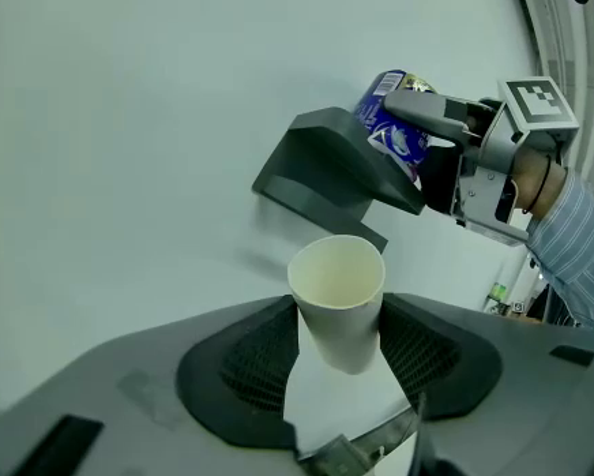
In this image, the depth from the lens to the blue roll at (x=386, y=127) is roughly 6 in.
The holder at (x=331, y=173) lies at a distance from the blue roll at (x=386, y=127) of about 4 in.
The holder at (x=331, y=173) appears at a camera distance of 10 in.
